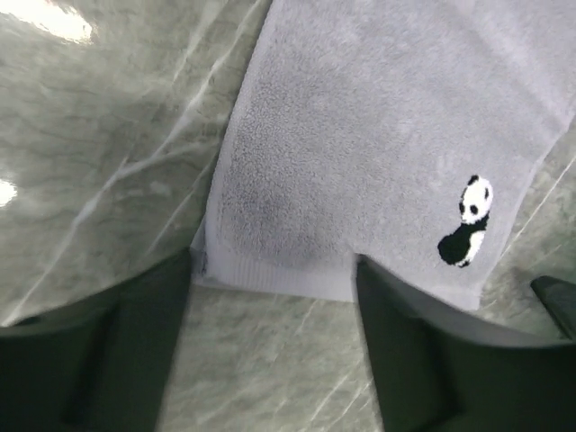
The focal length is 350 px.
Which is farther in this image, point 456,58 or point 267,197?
point 456,58

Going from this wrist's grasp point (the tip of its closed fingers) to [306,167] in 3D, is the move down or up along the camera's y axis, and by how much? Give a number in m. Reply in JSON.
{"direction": "up", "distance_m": 0.043}

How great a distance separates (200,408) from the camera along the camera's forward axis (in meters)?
0.196

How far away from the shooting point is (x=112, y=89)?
0.423ft

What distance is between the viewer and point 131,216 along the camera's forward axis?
0.481ft

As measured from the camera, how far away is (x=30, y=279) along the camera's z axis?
0.135 metres

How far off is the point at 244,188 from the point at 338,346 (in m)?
0.135

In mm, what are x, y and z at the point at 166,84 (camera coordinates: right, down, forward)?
(-47, -52, 137)

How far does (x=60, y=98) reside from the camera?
0.122m

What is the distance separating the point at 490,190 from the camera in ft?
0.861

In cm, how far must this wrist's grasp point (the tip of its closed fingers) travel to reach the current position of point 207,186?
4.5

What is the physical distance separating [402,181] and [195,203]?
0.411 ft

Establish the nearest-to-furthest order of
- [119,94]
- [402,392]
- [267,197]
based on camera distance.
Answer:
1. [402,392]
2. [119,94]
3. [267,197]

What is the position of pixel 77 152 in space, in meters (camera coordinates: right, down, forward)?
(-0.078, -0.024, 0.130)

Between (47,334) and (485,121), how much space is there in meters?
0.266

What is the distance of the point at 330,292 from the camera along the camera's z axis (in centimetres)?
21.7

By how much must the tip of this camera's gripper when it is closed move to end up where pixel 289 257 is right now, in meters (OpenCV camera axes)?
(0.007, 0.004, 0.043)

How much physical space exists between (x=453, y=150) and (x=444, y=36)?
6.9cm

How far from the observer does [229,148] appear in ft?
0.518

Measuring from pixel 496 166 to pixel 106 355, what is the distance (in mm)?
275

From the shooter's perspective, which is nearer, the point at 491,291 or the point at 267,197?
the point at 267,197

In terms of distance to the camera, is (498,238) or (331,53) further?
(498,238)

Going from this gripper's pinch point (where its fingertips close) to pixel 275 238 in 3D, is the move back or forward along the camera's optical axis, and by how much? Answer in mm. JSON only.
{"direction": "forward", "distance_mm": 35}

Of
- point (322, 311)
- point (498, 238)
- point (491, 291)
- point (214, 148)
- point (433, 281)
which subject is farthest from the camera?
point (491, 291)

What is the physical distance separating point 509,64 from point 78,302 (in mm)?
279

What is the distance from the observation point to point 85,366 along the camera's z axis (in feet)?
0.238

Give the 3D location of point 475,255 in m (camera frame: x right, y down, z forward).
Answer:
(0.151, 0.029, 0.280)
